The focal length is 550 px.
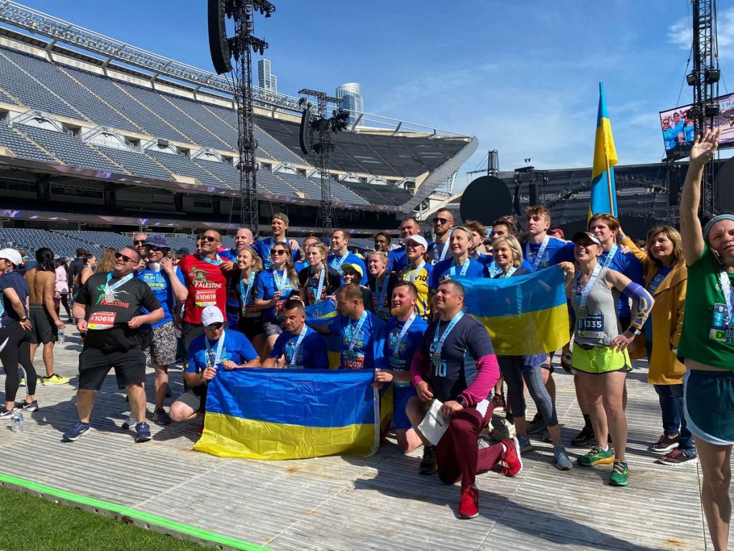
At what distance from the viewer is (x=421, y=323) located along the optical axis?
4594 mm

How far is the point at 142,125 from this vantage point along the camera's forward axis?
3978 centimetres

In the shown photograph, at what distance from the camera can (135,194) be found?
36469 mm

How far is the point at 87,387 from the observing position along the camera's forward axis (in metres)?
5.27

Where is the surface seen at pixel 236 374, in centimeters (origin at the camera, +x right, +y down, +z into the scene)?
(-119, 91, 499)

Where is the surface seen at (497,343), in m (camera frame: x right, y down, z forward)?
(1.11, 0.58, 4.66)

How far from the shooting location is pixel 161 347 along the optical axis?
5.89 m

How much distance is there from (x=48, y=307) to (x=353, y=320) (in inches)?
192

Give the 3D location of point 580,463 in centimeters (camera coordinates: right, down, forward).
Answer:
(168, 148, 432)

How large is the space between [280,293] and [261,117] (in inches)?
2132

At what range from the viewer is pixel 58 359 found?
9.75 metres

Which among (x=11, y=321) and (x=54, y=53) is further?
(x=54, y=53)

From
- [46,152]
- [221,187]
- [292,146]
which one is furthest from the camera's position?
[292,146]

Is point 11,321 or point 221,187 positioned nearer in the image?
point 11,321

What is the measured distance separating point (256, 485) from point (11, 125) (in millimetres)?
32592

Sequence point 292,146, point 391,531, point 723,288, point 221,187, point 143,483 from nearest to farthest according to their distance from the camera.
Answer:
1. point 723,288
2. point 391,531
3. point 143,483
4. point 221,187
5. point 292,146

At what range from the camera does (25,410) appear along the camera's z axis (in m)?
6.32

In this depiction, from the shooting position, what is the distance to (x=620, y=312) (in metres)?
4.77

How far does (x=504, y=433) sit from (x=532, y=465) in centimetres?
34

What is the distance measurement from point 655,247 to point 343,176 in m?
50.0

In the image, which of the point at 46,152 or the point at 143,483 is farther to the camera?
the point at 46,152

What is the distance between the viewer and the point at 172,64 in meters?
49.8

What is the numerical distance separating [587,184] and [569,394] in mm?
45856
